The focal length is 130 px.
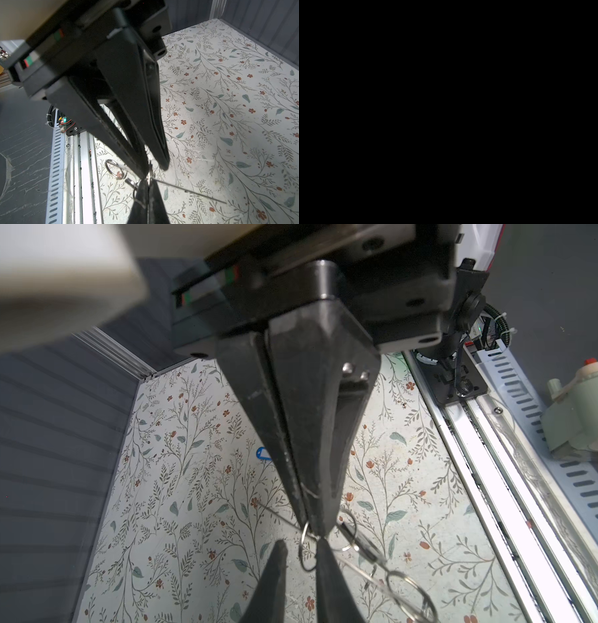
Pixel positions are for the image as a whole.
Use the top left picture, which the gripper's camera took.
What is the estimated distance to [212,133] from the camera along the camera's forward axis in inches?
14.64

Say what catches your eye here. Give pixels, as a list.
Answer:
- keyring (120,176)

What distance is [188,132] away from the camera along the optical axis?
1.260 ft

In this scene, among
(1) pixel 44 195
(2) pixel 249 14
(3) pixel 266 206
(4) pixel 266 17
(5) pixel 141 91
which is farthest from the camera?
(2) pixel 249 14

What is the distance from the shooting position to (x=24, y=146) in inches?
16.83

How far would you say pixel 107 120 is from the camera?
8.2 cm

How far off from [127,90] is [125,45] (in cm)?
2.0

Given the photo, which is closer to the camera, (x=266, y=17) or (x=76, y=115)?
(x=76, y=115)

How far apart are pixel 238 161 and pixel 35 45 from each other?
40.4 cm

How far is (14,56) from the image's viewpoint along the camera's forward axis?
0.077 metres

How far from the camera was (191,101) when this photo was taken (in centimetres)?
43.7

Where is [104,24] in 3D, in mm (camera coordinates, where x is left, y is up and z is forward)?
(21, 38, 63)

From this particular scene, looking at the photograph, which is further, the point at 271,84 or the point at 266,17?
the point at 266,17

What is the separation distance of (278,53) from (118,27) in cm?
72.9

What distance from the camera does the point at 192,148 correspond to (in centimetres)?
35.7

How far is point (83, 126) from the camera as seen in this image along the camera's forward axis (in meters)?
0.079

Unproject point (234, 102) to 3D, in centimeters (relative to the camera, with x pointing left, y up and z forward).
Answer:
(-26.3, 2.7, 41.5)

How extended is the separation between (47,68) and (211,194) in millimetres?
355
